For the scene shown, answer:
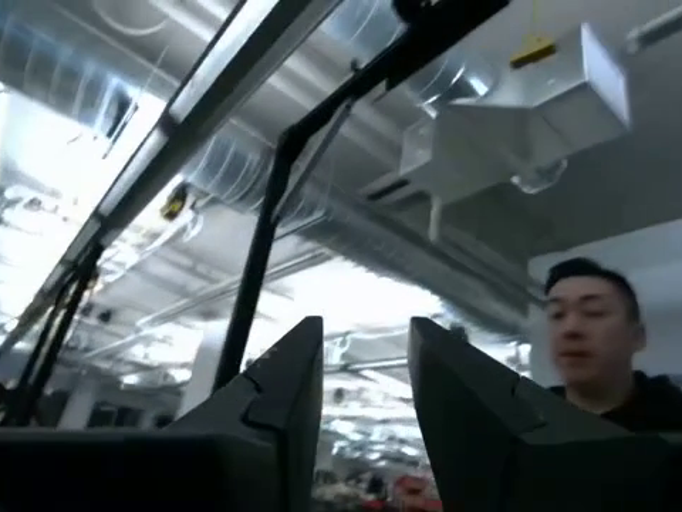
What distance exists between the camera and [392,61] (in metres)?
0.775

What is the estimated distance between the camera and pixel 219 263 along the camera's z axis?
14.389 ft

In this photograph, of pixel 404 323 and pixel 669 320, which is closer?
pixel 669 320

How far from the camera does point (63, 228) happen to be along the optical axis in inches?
153.31

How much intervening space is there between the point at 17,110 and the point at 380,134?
2198 millimetres

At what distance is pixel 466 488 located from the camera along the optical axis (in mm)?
75

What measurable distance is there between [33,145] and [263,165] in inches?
65.91

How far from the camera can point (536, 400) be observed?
6.7cm

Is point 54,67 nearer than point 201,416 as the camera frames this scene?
No

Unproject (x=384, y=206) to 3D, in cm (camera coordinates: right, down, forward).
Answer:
(29.2, -33.4, 315.4)

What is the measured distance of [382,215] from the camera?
3.128 metres

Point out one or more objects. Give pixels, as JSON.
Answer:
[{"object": "person", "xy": [598, 342]}]

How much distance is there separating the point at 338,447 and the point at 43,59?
426.1 centimetres

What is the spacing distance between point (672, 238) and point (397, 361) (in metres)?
2.635

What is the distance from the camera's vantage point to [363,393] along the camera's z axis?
16.399ft

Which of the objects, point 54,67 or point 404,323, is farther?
point 404,323

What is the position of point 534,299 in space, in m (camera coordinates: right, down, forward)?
(1.356, 0.303, 3.243)

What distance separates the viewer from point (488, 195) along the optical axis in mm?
2914
